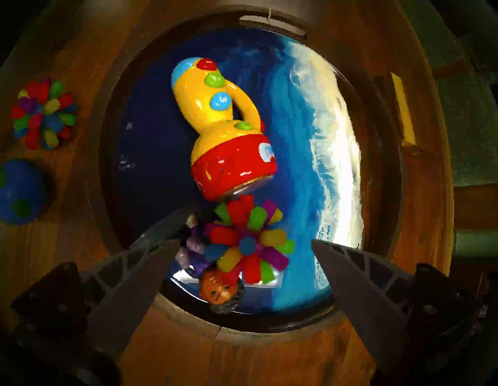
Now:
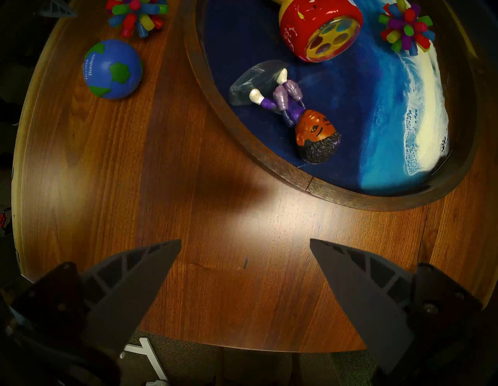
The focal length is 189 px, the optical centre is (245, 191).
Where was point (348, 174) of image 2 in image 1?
[260, 301]
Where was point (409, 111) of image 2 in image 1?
[321, 229]
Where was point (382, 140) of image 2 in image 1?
[293, 262]
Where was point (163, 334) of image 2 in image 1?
out of view
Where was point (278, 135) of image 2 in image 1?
hidden
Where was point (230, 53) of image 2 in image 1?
[141, 180]
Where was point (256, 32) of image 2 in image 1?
[172, 156]
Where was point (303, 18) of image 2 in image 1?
[210, 179]
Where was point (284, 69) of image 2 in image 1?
[194, 213]
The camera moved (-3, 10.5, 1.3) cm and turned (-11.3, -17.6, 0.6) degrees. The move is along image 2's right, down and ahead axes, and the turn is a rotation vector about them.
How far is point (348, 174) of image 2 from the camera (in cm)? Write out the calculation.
In image 1: (260, 301)
Lens distortion: small
Without the rotation = (260, 301) rotated by (11.3, 17.6, -0.6) degrees = (319, 261)
Disparity in y = 261 - 174 = 87 px
Pixels from centre = 261 - 191 = 70 px
Depth = (focal length × move down - pixels from centre × move ahead) / disparity = (189 × 10.5 - 70 × 1.3) / 87 = (1984.5 - 91) / 87 = 1893.5 / 87 = 21.8 cm
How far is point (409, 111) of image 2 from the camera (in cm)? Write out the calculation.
In image 1: (321, 229)
Lens distortion: too large to triangulate
Depth ≈ 20.2 cm
